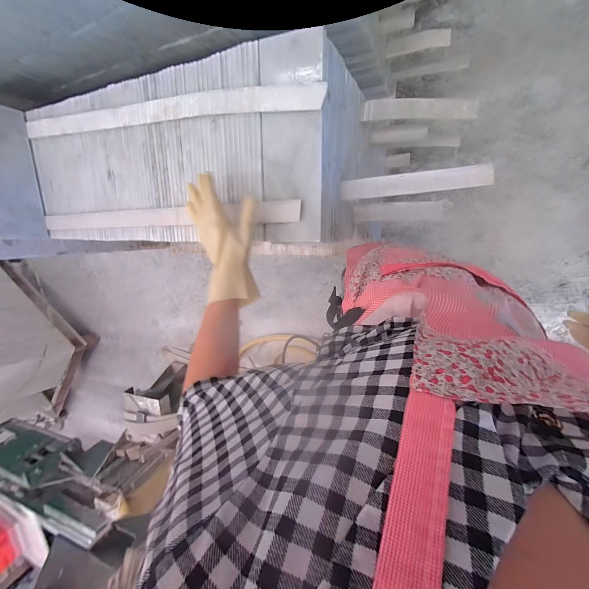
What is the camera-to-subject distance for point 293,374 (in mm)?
235

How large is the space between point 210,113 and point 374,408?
20.34 inches

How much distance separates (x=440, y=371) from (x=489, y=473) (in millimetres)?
52

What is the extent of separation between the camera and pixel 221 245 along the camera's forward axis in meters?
0.38

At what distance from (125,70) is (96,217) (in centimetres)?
38.2

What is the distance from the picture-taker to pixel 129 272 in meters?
1.81

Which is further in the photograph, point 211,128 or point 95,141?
point 95,141

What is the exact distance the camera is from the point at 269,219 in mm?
451

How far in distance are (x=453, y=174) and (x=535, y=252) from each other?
77.3 centimetres

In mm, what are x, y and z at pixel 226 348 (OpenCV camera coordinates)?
(-99, 78, 372)

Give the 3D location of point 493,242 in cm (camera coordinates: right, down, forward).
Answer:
(76.4, -20.1, 98.3)

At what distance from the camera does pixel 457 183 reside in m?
0.46

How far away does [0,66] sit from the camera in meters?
0.64

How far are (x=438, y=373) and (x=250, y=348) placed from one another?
1422mm

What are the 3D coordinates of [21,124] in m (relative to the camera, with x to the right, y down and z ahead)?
(-0.720, -0.448, 0.675)

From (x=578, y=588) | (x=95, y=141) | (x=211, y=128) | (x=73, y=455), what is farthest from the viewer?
(x=73, y=455)

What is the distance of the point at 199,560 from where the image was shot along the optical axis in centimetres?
12.3

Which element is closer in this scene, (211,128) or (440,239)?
(211,128)

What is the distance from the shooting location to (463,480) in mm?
127

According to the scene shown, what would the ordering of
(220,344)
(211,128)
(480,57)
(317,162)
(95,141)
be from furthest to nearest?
1. (480,57)
2. (95,141)
3. (211,128)
4. (317,162)
5. (220,344)

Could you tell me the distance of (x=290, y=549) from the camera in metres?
0.11

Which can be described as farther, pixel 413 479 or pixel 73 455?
pixel 73 455

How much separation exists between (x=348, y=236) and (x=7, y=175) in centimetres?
87.8
